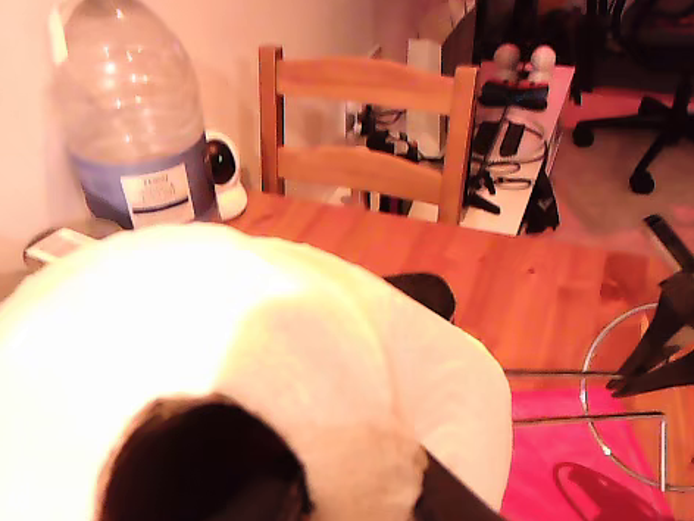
Query: Who's closer to the camera, the paper towel roll at (219, 371) or the spot at pixel (518, 16)?
Result: the paper towel roll at (219, 371)
Query: From the spot at pixel (80, 246), how far is the spot at pixel (91, 433)?
Result: approx. 0.64 m
Query: Distance from camera: which is greater, the spot at pixel (656, 55) or the spot at pixel (91, 433)?
Result: the spot at pixel (656, 55)
Query: Give the depth of the spot at pixel (80, 246) relative to the camera.
Result: approx. 0.69 m
Query: Which is closer to the camera if you compare the spot at pixel (403, 13) and the spot at pixel (152, 66)?
Result: the spot at pixel (152, 66)
Query: Using depth, how far is the paper towel roll at (219, 371) from the spot at pixel (403, 13)?
Result: approx. 1.82 m
